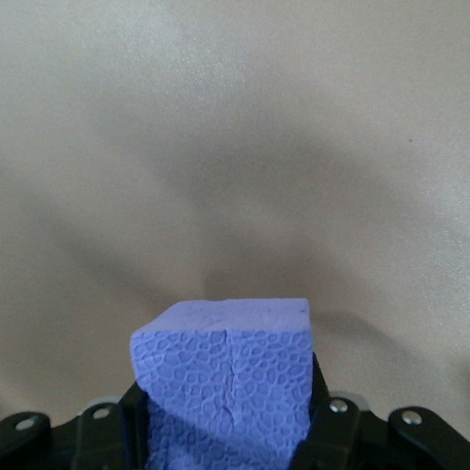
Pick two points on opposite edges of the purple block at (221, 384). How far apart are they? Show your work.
True size ≈ 5.2 cm
Endpoints: (139, 384), (311, 384)
Size in the image = 311 − 139 = 172 px
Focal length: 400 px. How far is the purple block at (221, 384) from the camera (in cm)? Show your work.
Depth = focal length × true size / size in the image = 400 × 5.2 / 172 = 12.1 cm
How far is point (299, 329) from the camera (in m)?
0.116
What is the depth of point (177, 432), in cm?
11.9
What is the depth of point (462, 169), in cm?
18.7
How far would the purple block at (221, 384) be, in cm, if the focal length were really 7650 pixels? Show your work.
Depth = focal length × true size / size in the image = 7650 × 5.2 / 172 = 231.3 cm
